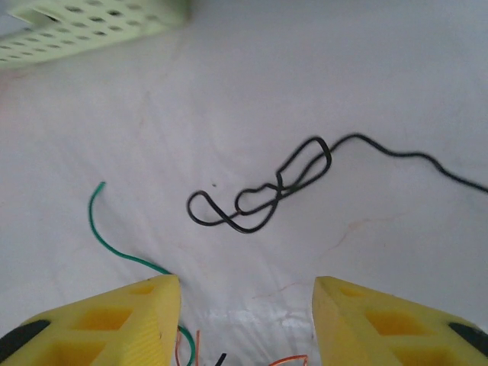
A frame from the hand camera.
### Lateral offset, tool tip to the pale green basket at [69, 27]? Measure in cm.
10.9 centimetres to the left.

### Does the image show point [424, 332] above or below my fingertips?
Below.

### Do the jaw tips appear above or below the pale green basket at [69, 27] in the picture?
Below.

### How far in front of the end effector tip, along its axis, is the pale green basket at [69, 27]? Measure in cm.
13.5 centimetres.

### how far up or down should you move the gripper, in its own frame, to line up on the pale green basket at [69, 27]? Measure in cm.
7.6 centimetres up.

